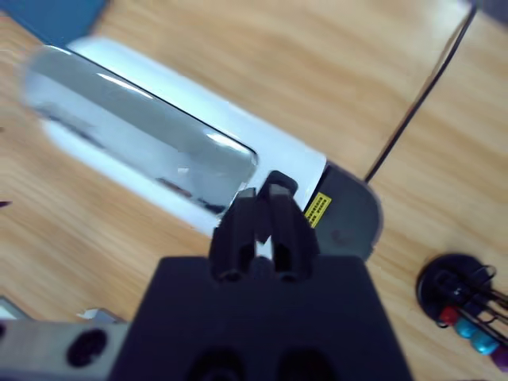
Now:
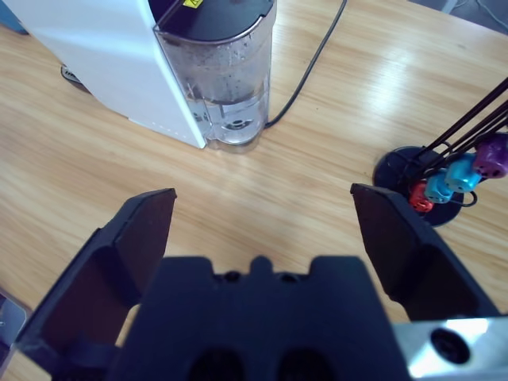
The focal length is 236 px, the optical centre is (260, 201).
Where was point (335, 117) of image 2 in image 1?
[399, 211]
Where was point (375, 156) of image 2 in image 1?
[426, 256]
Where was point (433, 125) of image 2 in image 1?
[492, 231]
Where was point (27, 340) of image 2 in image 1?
on the gripper
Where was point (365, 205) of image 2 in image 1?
on the gripper
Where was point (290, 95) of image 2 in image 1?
[360, 180]
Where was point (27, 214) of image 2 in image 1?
[130, 266]
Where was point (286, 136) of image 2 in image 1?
hidden
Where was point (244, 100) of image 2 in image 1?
hidden
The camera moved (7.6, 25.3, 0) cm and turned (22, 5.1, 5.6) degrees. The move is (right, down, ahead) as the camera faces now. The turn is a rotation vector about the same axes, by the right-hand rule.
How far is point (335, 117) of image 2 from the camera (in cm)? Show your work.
In image 1: (399, 211)
Lens distortion: small
Corrected for the turn = (399, 211) rotated by (-22, -5.1, -5.6) degrees = (387, 291)
Shift in y = 291 - 117 = 174 px
Pixels from centre = 291 - 201 = 90 px
Depth = (focal length * move down - pixels from centre * move ahead) / shift = (236 * 25.3 - 90 * 0) / 174 = (5970.8 - 0) / 174 = 5970.8 / 174 = 34.3 cm
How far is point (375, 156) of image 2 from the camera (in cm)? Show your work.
In image 1: (426, 256)
Lens distortion: small
Corrected for the turn = (426, 256) rotated by (-22, -5.1, -5.6) degrees = (430, 340)
Shift in y = 340 - 156 = 184 px
Pixels from centre = 340 - 201 = 139 px
Depth = (focal length * move down - pixels from centre * move ahead) / shift = (236 * 25.3 - 139 * 0) / 184 = (5970.8 - 0) / 184 = 5970.8 / 184 = 32.5 cm
